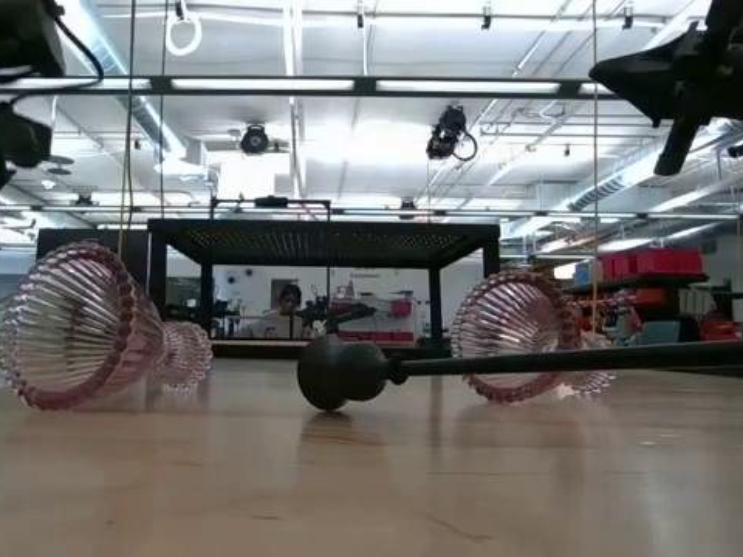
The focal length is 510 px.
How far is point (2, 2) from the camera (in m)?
0.40
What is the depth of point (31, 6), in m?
0.40
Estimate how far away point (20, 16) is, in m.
0.40
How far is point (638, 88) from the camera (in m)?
0.45
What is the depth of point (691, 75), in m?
0.41
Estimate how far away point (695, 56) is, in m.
0.40
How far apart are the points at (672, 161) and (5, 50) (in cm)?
59.5
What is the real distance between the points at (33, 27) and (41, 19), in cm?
0.9
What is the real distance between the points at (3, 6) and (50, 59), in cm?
4.7
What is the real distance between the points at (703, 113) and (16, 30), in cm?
56.9
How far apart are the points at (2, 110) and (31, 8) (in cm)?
9.0
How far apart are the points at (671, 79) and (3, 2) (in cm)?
54.4
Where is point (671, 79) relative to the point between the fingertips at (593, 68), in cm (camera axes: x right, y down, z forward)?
2.9, 3.4, -6.0
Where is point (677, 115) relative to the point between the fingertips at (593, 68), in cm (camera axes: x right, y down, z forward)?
6.5, 5.0, -1.9
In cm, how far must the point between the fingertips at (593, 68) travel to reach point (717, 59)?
9.5
